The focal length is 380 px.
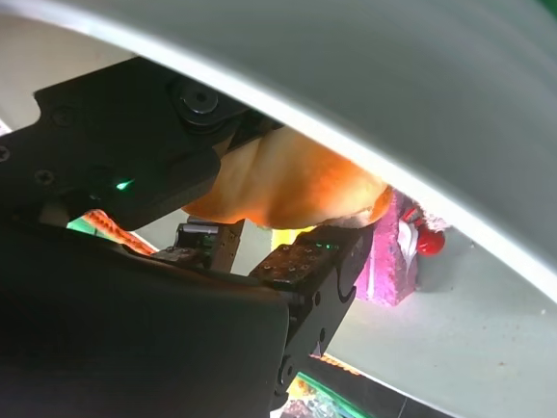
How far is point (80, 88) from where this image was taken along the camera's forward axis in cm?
7.1

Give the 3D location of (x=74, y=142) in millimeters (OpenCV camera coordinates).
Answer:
(-37, -12, 68)

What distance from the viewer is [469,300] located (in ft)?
0.563

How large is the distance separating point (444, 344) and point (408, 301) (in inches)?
1.02

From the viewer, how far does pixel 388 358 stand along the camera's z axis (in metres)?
0.187

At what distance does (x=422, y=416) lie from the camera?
0.879 metres

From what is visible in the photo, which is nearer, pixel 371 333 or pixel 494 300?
pixel 494 300

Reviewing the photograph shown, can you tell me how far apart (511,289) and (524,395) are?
41 mm

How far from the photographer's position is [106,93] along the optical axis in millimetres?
72

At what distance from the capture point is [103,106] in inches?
2.81

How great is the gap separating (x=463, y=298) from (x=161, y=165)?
0.516 ft

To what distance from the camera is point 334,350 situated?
0.196 m

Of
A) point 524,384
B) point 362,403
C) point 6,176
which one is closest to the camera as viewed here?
point 6,176

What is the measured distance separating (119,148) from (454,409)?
0.558 ft

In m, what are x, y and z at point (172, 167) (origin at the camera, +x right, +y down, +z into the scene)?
(-0.021, -0.008, 0.075)

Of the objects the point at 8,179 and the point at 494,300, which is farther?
the point at 494,300

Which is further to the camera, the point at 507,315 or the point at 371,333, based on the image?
the point at 371,333

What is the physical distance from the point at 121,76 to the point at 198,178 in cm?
2.5

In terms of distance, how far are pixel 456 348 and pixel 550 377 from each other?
0.040 meters

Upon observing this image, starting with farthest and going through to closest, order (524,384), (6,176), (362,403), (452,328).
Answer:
(362,403), (452,328), (524,384), (6,176)

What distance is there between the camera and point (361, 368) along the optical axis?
18.8 cm

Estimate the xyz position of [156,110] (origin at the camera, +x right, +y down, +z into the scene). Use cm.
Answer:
(-2.4, -1.9, 7.4)

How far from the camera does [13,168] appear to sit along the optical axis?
6.5cm
